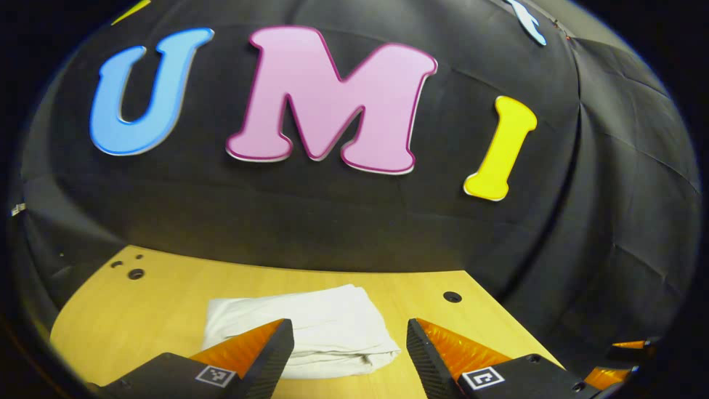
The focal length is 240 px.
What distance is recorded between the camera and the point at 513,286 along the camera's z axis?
649 mm

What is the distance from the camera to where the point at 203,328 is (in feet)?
1.000

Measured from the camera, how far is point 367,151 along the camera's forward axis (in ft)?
1.365

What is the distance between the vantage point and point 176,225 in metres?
0.441

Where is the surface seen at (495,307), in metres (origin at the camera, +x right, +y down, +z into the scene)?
(0.387, 0.323, 0.480)

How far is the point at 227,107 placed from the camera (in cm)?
33.6

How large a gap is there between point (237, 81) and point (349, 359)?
573 mm

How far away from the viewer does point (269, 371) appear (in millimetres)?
83

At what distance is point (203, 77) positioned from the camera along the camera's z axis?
30.1 centimetres

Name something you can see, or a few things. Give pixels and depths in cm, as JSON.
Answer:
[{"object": "black cloth wall", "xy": [340, 222], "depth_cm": 49.0}, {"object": "white trousers", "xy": [307, 331], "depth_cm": 31.1}]

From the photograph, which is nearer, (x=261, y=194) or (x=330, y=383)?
(x=330, y=383)

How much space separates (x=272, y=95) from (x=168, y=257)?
576 millimetres

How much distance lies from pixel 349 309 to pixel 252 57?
0.546 metres

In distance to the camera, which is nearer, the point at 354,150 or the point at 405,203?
the point at 354,150

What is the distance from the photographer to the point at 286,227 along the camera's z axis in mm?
479

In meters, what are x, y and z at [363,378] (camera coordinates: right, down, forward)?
(0.015, 0.326, 0.269)

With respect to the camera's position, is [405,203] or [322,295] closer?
[322,295]

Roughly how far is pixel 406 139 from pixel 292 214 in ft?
0.928
